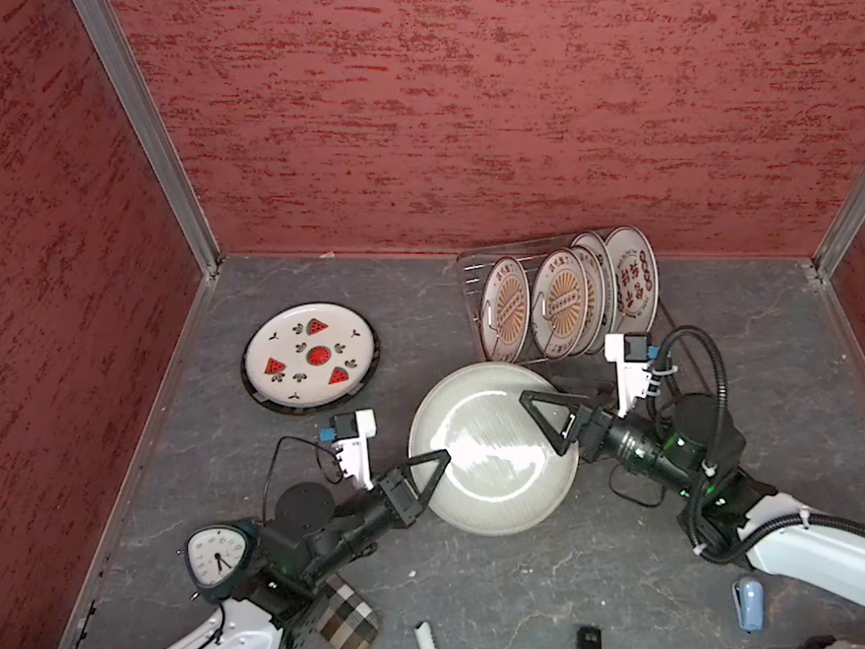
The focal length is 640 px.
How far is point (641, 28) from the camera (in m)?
0.928
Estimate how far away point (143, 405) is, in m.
1.055
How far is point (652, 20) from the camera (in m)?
0.916
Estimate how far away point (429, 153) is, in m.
1.094
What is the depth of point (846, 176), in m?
1.145
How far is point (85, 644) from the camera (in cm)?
81.3
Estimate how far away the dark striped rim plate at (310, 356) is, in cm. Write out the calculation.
Edges: (239, 356), (382, 356)
Actual span ≈ 23.7 cm
Span in the image = 382 − 239 = 143 px
Distance from the camera = focal length × actual span ÷ span in the image = 640 × 23.7 ÷ 143 = 106.1 cm
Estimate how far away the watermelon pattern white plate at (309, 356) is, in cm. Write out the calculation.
Edges: (239, 356), (379, 356)
Actual span ≈ 23.1 cm
Span in the image = 379 − 239 = 140 px
Distance from the camera = focal length × actual span ÷ span in the image = 640 × 23.1 ÷ 140 = 105.6 cm
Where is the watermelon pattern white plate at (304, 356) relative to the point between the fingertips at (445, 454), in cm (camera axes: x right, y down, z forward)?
-25.7, -10.4, 29.1
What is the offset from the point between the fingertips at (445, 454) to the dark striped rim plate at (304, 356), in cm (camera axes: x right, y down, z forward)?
-25.7, -10.4, 29.1
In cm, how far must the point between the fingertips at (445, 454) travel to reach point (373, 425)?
10.0
